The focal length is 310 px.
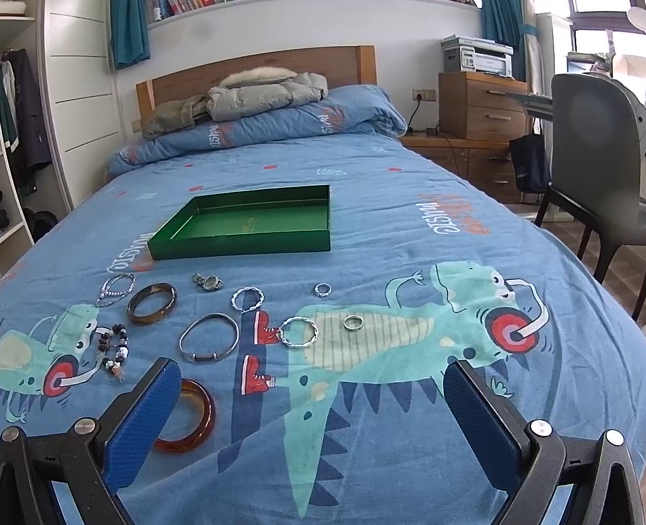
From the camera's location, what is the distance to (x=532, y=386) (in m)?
0.222

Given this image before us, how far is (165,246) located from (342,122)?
120.8cm

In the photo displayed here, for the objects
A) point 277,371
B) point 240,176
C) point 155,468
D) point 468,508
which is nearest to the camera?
point 468,508

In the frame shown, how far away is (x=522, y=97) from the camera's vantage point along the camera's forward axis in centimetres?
118.2

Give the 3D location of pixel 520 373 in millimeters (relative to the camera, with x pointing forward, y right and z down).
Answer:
(238, 189, 104)

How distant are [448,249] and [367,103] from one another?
124.2cm

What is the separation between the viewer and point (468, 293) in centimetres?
34.2

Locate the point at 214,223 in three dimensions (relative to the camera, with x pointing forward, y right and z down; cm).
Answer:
(57.3, -21.0, -7.6)

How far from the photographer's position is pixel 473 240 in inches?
17.69

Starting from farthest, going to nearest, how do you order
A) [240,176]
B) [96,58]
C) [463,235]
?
1. [96,58]
2. [240,176]
3. [463,235]

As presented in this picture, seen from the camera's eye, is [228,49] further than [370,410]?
Yes

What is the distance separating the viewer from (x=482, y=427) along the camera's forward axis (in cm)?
7.3

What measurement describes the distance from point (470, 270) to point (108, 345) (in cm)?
47.9

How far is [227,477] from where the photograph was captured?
19.1 cm

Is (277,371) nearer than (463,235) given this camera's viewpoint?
Yes

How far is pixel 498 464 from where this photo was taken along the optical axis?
61 mm

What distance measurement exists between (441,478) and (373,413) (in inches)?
3.22

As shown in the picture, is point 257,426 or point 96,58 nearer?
point 257,426

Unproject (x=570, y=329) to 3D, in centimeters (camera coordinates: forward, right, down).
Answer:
(26.3, 28.3, 7.4)

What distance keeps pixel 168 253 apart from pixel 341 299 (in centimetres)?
29.6

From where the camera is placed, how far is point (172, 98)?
1649mm

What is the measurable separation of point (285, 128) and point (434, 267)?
1226 millimetres

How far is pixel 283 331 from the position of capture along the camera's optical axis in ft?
1.057
